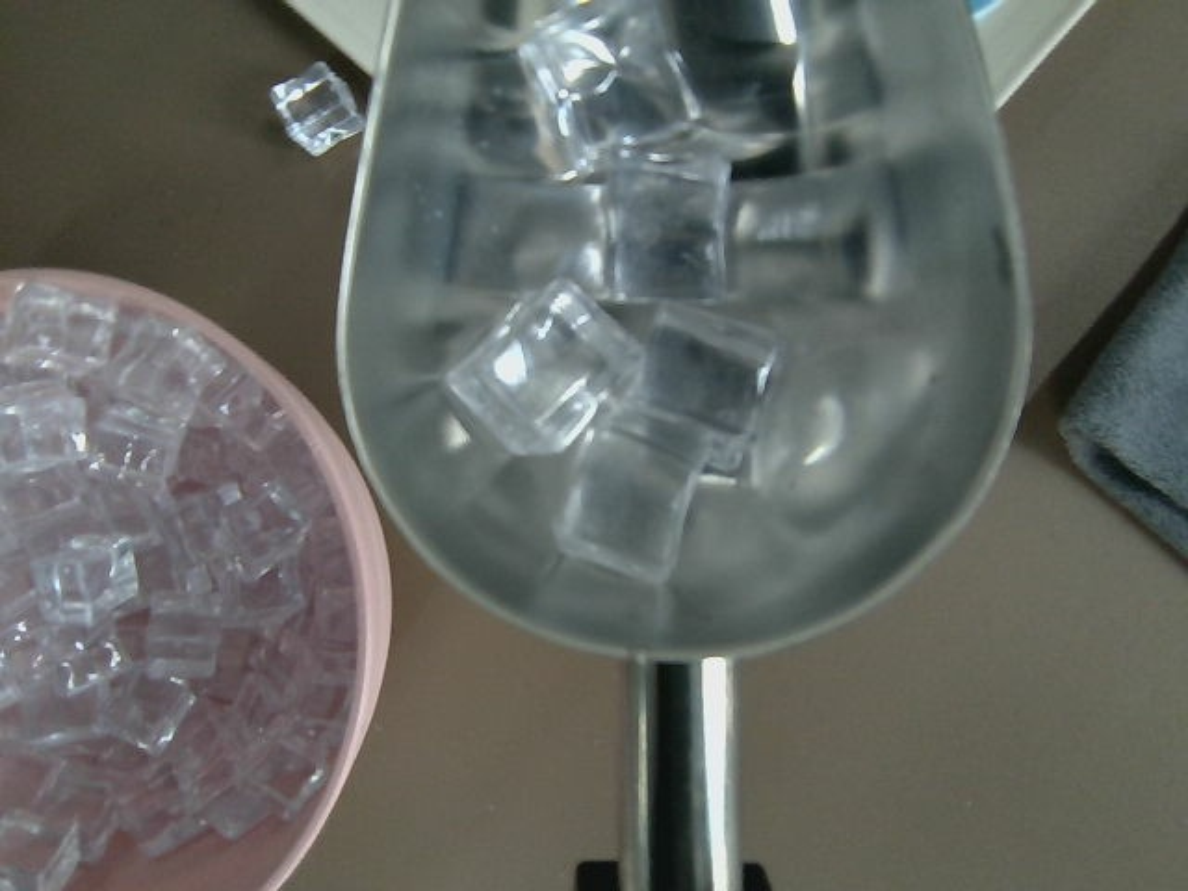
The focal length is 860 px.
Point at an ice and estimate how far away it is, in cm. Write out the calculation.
Position in the image: (316, 106)
Edge pixels: (298, 76), (335, 143)
Size in pixels = sqrt((335 - 298)**2 + (143 - 76)**2) = 77 px
Physical size ~ 2.9 cm
Depth = focal length * physical size / size in pixels = 860 * 2.9 / 77 = 32.4 cm
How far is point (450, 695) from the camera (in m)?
0.318
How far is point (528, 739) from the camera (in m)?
0.314
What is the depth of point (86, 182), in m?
0.336
